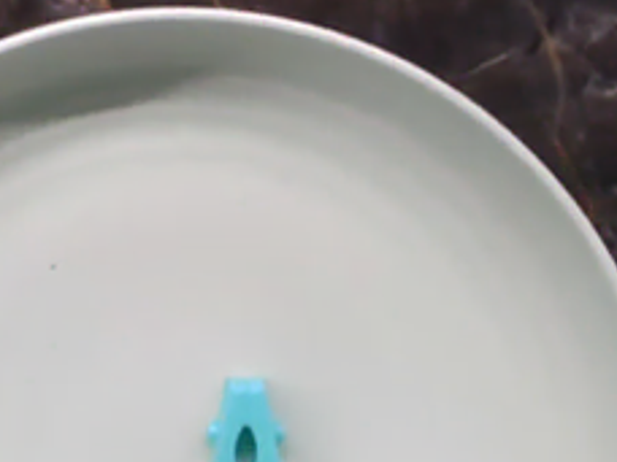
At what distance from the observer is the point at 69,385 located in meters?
0.26

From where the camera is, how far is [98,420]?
10.37 inches

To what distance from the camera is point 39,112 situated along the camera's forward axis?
25.2 centimetres

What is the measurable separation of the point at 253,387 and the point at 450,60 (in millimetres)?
85

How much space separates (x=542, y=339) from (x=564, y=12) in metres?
0.07

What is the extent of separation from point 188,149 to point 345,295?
0.05 metres

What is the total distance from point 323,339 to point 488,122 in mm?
60

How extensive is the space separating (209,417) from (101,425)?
0.078 feet

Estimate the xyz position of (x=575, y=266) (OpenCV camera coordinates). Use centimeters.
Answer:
(5.4, 0.7, 25.5)

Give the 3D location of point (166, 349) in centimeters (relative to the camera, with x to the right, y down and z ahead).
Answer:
(-3.1, 2.6, 26.5)

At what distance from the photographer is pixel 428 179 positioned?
0.26 m

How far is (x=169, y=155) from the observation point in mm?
262

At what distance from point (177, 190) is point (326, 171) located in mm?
32

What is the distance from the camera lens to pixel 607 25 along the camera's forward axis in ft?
0.92

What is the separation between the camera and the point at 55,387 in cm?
26.2

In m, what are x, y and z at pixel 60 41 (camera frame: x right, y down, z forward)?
(-0.048, -0.037, 0.238)

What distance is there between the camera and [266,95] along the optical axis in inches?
10.15

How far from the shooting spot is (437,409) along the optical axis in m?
0.27
